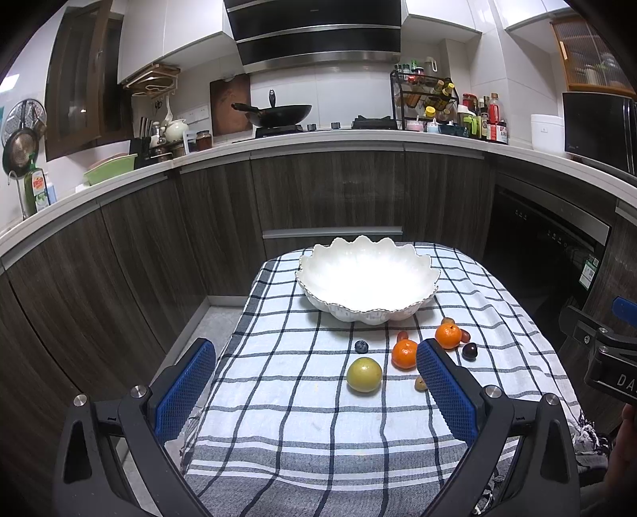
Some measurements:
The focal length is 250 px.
### Estimate depth: the spice rack at pixel (424, 100). Tell me briefly.
Maybe 0.986 m.

### Which one's further back, the white scalloped bowl at pixel (368, 280) or the floor at pixel (206, 330)? Tell me briefly.
I'd go with the floor.

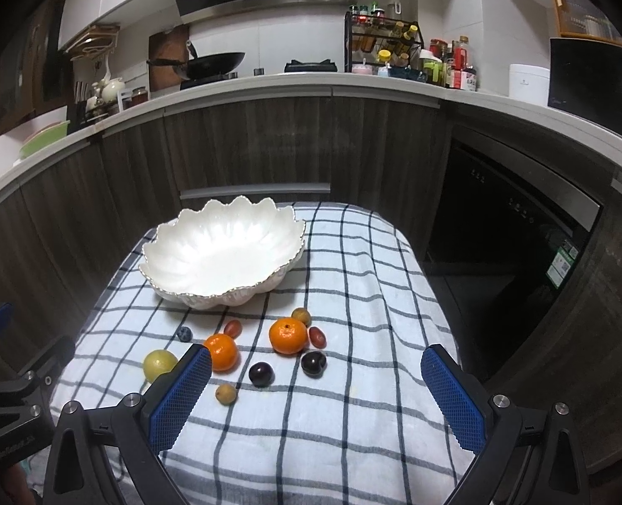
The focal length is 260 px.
### Estimate depth: the black wok at pixel (213, 65). Tell me briefly.
Maybe 0.786 m.

### Which one's further back, the blue-and-white checked cloth at pixel (334, 432) or point (190, 129)? Tell me briefly.
I'd go with point (190, 129).

